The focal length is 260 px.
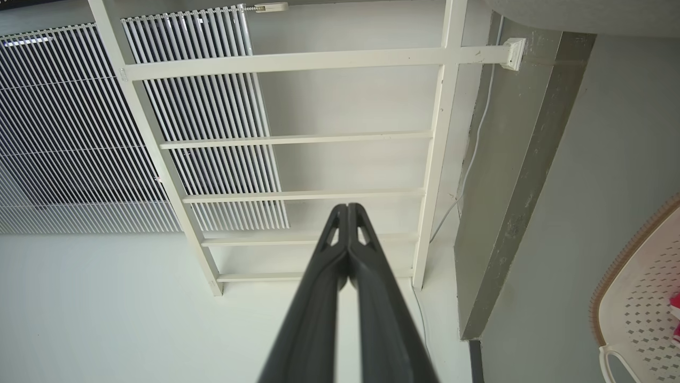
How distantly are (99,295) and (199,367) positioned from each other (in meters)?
0.59

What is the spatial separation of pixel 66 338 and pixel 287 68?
151.1 cm

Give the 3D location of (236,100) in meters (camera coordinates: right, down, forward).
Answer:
(-0.315, -0.277, 0.788)

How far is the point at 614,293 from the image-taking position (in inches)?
13.63

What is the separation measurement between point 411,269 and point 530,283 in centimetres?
41.4

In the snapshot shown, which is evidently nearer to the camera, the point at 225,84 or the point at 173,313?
the point at 225,84

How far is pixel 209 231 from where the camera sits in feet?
3.61

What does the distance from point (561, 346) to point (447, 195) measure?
587mm

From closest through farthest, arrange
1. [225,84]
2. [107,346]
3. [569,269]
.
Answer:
1. [569,269]
2. [225,84]
3. [107,346]

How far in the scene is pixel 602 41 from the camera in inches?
18.20

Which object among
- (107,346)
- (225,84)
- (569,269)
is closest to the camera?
(569,269)

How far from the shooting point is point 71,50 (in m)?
0.77

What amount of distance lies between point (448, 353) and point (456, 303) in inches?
7.44

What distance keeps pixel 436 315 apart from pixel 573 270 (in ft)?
1.91

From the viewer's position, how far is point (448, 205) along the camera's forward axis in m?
1.07

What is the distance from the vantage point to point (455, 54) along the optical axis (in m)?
0.62

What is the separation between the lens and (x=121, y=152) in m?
0.99

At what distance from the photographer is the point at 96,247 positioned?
1.21 meters

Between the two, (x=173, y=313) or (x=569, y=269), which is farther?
(x=173, y=313)

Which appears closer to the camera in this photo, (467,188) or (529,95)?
(529,95)

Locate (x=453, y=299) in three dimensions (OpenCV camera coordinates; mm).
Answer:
(462, 438, 1052)

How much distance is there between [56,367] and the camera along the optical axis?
3.425ft

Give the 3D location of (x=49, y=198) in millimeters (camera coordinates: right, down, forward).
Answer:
(-1341, 33, 1138)
